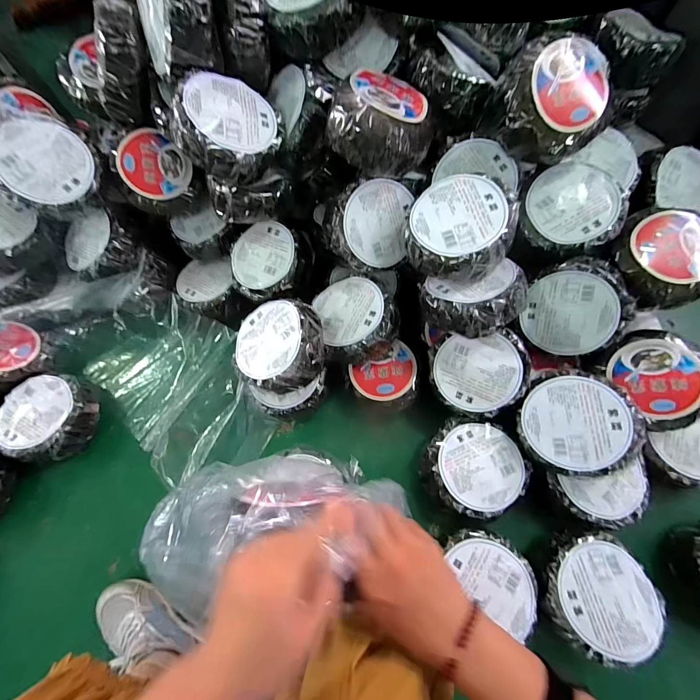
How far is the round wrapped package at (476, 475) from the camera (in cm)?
66.7
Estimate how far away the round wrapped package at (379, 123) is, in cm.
60.6
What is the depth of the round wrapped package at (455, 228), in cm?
59.8
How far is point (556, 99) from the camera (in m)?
0.554
